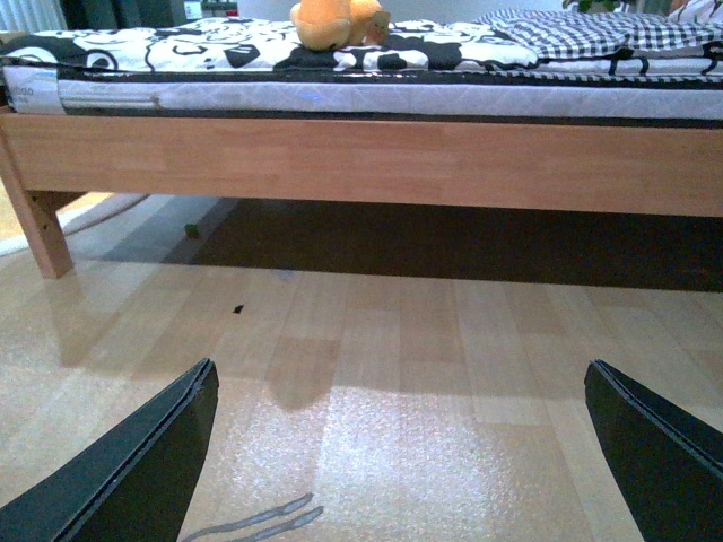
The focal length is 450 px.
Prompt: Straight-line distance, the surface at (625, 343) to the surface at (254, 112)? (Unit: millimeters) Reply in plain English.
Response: They're about 906 mm apart.

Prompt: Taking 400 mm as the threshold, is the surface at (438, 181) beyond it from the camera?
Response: Yes.

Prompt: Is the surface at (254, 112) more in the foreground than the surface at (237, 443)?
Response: No.

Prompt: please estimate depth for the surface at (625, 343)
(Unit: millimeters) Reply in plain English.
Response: Maybe 934 mm.

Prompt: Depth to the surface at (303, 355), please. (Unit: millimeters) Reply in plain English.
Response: Its depth is about 912 mm.

